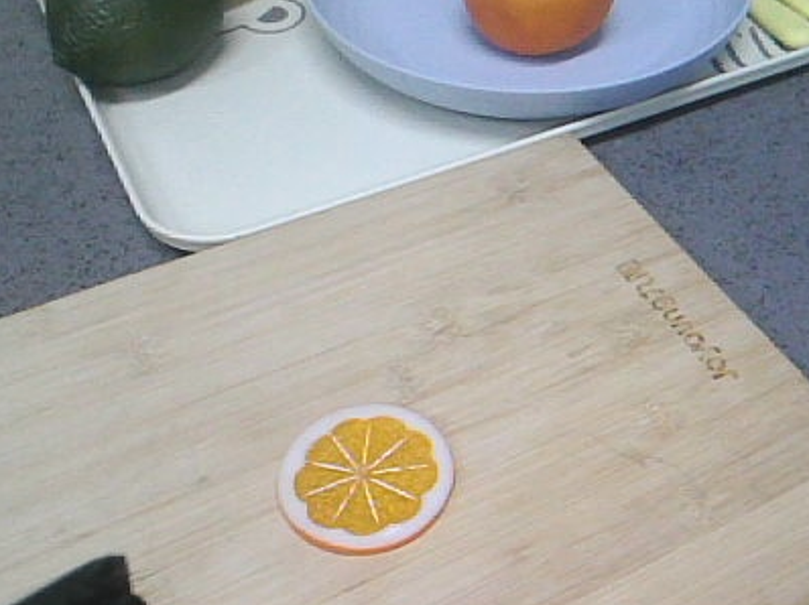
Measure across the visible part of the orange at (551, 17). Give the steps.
Real span ≈ 6.4 cm
Endpoints: (472, 17), (604, 17)
Span in pixels = 604 - 472 = 132 px
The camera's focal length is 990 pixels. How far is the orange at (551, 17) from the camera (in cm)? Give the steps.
Distance = focal length · real span / span in pixels = 990 · 6.4 / 132 = 48.0 cm
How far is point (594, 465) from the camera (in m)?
0.337
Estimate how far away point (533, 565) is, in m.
0.313
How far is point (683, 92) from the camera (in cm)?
47.4
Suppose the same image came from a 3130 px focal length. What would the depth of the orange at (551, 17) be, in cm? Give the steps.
Distance = focal length · real span / span in pixels = 3130 · 6.4 / 132 = 151.8 cm
